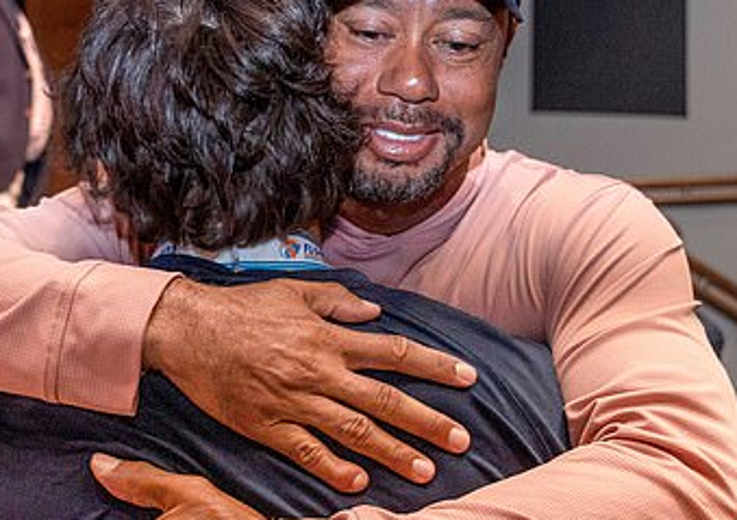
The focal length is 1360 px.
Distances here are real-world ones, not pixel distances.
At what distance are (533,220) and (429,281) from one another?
109mm

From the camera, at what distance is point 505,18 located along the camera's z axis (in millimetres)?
1273

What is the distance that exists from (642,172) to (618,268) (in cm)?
594

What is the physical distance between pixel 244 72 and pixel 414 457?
273 millimetres

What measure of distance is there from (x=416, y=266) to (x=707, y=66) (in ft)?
19.8

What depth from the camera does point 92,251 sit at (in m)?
1.13

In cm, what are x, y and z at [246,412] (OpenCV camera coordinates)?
(-8, 10, 87)

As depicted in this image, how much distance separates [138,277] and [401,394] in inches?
8.2

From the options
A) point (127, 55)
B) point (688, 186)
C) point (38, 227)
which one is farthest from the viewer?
point (688, 186)

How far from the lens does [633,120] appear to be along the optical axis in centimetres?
688

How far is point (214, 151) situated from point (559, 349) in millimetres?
321

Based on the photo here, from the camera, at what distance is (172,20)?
90 cm

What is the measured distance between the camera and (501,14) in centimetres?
126

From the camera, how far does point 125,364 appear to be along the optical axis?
871 mm

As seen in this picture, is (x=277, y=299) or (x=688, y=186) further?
(x=688, y=186)

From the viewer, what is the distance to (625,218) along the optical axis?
107cm

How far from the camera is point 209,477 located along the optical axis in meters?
0.89

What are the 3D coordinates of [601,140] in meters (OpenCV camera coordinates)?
(1.15, -0.59, 6.89)

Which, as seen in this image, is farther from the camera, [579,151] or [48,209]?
[579,151]

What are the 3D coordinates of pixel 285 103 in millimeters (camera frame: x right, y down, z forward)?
(-56, -105, 913)

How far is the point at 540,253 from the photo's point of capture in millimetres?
1103

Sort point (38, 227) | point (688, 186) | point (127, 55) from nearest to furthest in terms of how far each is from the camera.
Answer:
point (127, 55)
point (38, 227)
point (688, 186)

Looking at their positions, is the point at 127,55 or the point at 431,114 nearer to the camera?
the point at 127,55
